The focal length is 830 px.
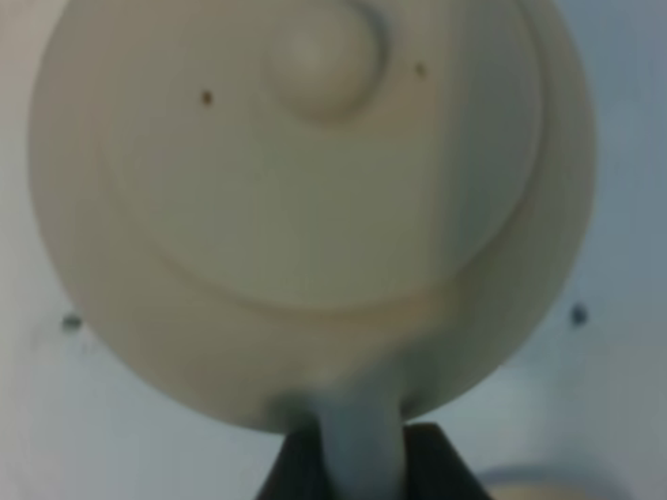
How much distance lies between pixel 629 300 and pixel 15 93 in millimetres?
213

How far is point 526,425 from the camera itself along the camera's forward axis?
0.290 meters

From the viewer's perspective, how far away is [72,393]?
260mm

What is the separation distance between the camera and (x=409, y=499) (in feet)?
0.332

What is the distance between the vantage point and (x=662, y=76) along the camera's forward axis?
286 millimetres

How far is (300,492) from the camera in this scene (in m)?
0.096

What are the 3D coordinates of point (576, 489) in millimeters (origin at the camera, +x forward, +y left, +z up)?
(294, -86, -84)

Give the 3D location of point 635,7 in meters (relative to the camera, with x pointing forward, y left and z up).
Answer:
(0.282, -0.101, 0.081)

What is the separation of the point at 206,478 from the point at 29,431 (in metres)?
0.057

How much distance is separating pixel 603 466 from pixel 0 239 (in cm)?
21.7

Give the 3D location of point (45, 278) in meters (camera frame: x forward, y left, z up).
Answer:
(0.257, 0.089, -0.009)

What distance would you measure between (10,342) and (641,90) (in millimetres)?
222

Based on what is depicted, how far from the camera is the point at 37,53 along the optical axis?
0.251m

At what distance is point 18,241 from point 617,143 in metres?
0.198

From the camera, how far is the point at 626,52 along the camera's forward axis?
283 mm

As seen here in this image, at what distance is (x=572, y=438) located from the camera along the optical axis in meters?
0.294

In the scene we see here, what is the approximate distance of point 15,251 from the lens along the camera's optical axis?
0.834ft

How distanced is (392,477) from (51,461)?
0.189 m
